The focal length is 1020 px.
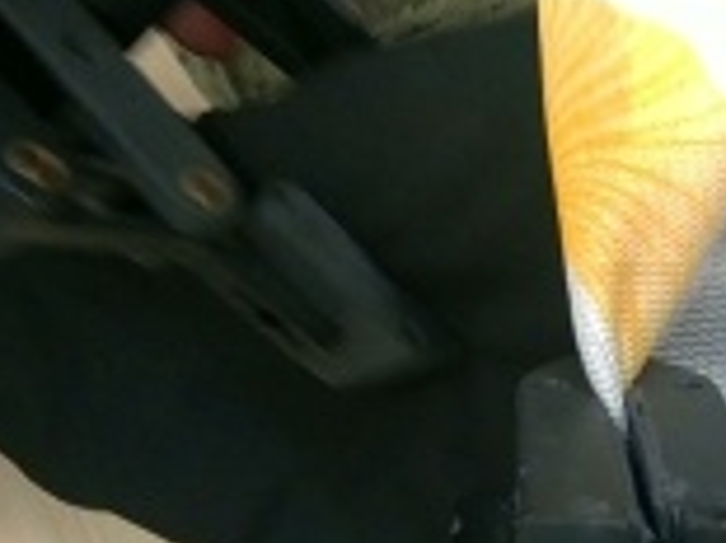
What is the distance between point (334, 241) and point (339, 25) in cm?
3.8

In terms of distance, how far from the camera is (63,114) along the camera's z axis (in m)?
0.15

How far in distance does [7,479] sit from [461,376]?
0.16m

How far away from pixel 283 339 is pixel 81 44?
0.05 metres

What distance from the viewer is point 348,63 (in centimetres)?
16.5

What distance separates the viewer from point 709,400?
0.09 m

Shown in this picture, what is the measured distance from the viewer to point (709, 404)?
91mm

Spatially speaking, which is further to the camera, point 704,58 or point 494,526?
point 704,58

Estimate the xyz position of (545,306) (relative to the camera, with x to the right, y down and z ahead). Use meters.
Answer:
(0.029, 0.006, 0.159)

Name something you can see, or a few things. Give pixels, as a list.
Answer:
- black garment [156, 428]

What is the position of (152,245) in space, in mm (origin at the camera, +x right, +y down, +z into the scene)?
(-29, -3, 152)

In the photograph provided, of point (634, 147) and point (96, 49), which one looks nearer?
point (634, 147)

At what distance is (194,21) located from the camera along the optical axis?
18.4 cm

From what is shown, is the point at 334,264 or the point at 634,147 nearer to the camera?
the point at 634,147

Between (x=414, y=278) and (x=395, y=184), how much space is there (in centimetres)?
1.5

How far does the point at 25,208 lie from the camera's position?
0.14 meters

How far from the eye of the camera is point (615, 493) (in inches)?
3.08

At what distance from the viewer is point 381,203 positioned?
0.16 m
